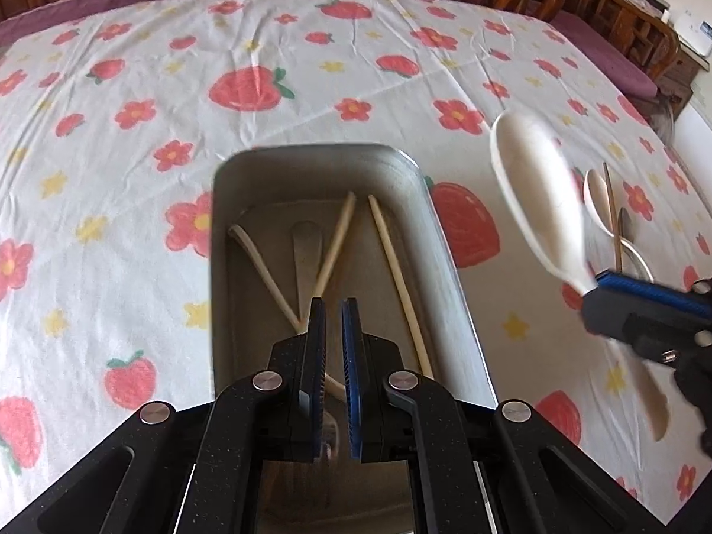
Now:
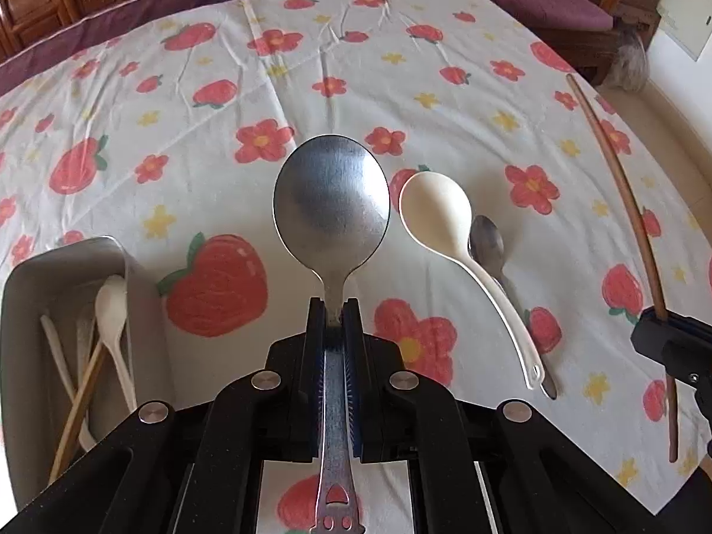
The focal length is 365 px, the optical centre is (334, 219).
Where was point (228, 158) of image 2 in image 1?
[434, 121]
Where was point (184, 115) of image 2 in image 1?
[373, 73]
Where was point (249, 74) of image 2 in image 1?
[423, 58]
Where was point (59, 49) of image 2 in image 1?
out of view
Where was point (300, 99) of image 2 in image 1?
[478, 92]
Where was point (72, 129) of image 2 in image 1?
[230, 54]
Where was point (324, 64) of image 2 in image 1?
[485, 70]
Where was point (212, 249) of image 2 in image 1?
[442, 192]
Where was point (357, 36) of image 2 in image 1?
[501, 55]
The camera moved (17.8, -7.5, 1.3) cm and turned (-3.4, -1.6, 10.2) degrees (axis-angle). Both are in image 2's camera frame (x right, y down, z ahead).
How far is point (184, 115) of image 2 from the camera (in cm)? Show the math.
In image 1: (373, 73)
Lens distortion: too large to triangulate
Depth ≈ 34.5 cm
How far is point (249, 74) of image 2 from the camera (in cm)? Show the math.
In image 1: (423, 58)
Lens distortion: too large to triangulate
Depth ≈ 37.8 cm
